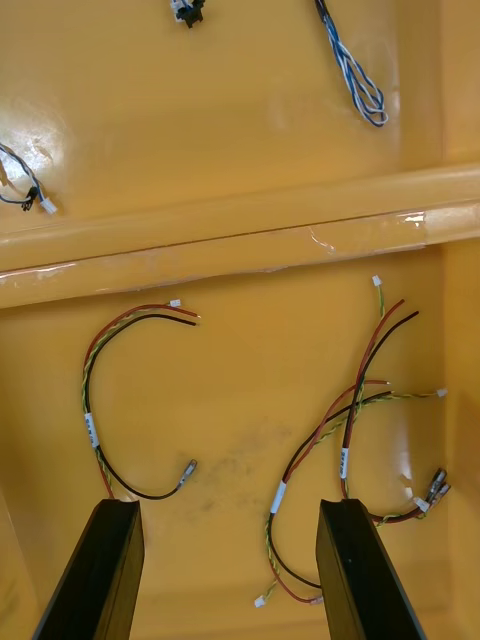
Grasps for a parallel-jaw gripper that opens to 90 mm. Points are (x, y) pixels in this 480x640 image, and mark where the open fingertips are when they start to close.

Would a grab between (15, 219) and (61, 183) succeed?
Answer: Yes

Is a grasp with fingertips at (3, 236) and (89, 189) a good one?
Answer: Yes

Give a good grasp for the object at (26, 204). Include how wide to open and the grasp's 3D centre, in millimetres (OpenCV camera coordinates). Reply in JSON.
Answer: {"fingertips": [[16, 223], [63, 184]], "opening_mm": 36, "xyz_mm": [-108, -65, 221]}

